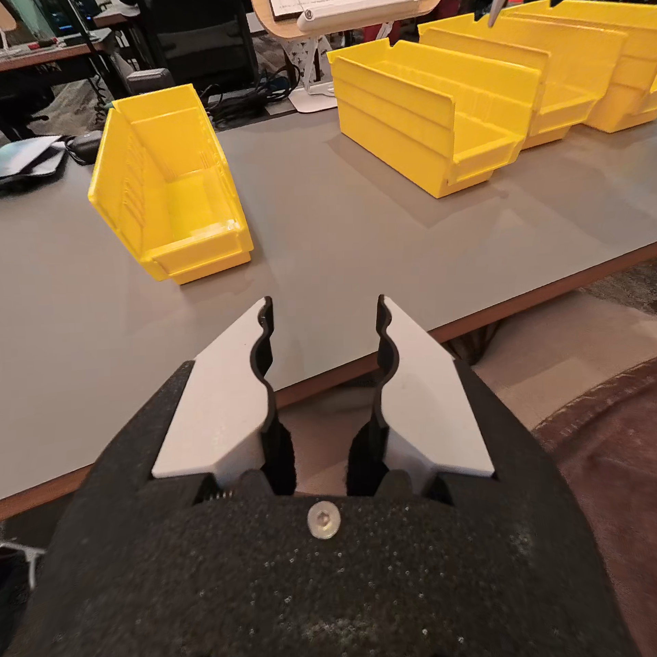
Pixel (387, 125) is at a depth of 35.2 cm.
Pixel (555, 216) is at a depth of 29.6 cm.
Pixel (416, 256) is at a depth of 28.1 cm.
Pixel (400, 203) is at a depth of 33.9 cm.
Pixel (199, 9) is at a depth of 129.3 cm.
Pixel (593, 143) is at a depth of 37.5 cm.
